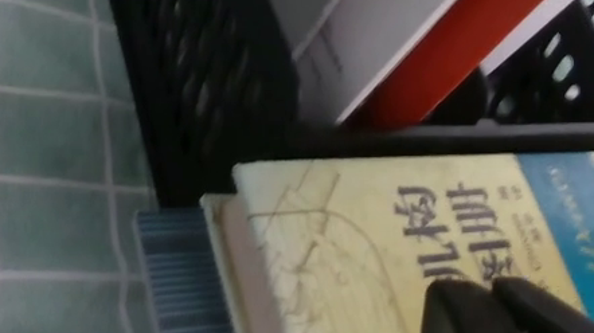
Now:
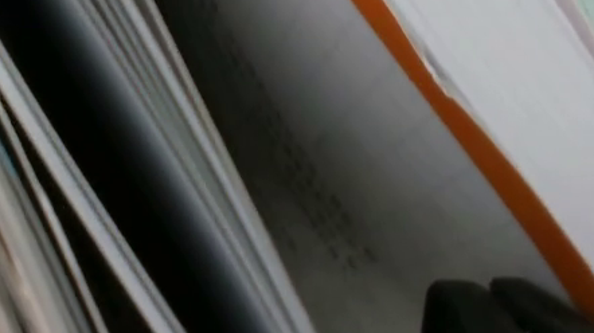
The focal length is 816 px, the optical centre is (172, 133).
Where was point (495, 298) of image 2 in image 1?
on the gripper
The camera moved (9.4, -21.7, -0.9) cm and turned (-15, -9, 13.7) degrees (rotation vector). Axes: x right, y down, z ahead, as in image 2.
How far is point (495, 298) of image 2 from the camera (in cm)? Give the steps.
Match in image 1: it moves with the camera, so can't triangulate
Depth ≈ 10.6 cm
